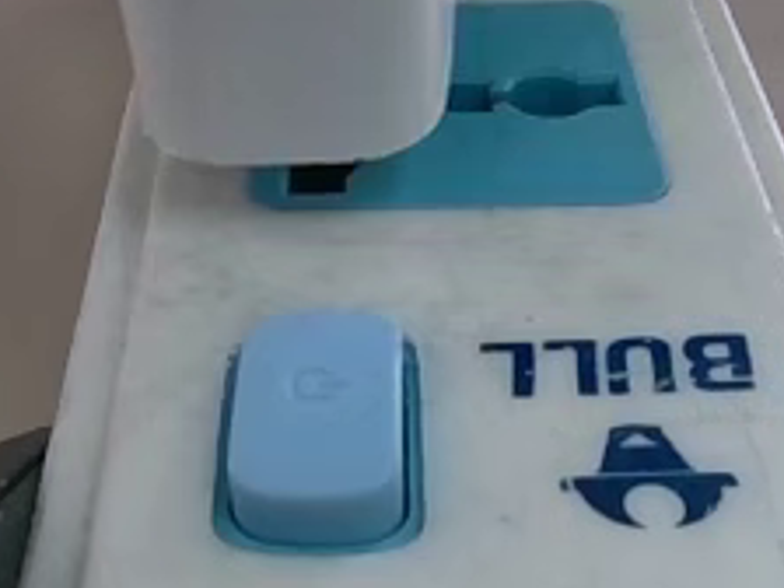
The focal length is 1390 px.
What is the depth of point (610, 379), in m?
0.094
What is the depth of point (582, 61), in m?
0.123
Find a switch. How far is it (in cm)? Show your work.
Pixel: (313, 425)
Edge pixels: (225, 430), (411, 430)
Size in the image = 411 - 225 = 186 px
Real size ≈ 1.2 cm
Depth = focal length × real size / size in the image = 1390 × 1.2 / 186 = 9.0 cm
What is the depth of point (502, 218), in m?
0.106
